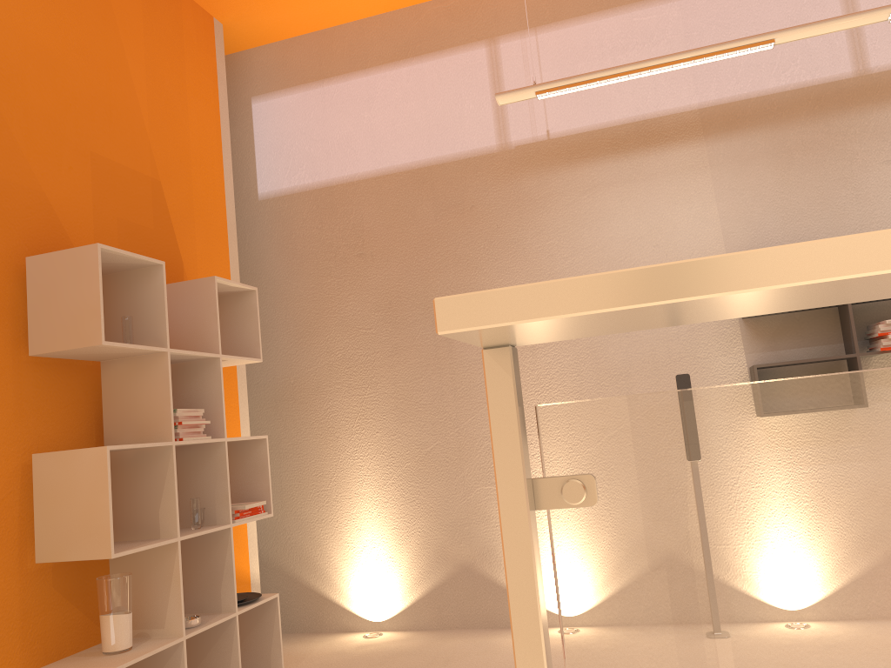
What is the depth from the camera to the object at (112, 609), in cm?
305.2
